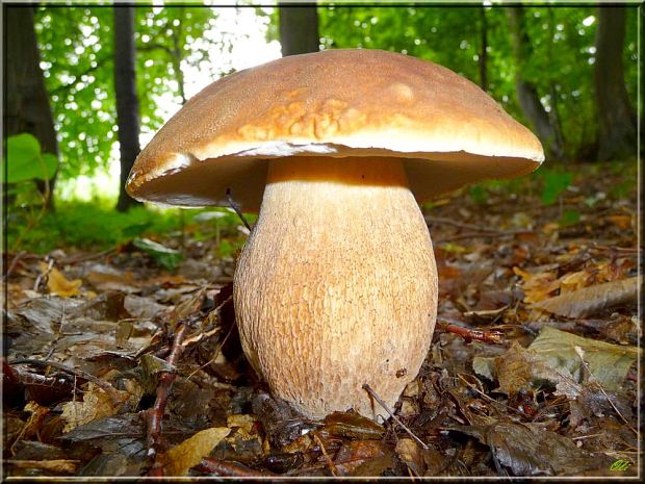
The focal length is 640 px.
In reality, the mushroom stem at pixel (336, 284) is 0.076 m wide.
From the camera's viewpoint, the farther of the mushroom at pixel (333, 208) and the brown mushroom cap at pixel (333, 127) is the mushroom.
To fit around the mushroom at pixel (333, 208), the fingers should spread 0.148 m.
